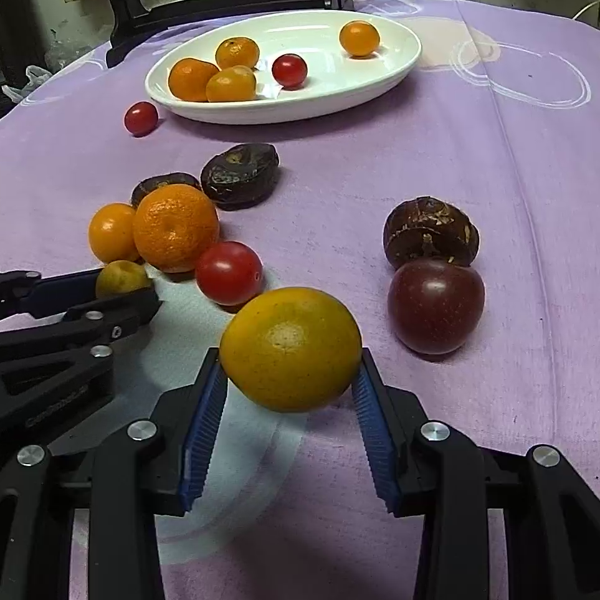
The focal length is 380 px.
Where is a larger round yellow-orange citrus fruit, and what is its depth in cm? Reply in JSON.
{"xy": [291, 347], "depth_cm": 9.6}
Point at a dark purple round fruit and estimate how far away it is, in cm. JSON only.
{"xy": [436, 306], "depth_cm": 12.9}
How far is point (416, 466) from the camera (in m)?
0.07
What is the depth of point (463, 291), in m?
0.13
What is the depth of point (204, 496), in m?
0.12
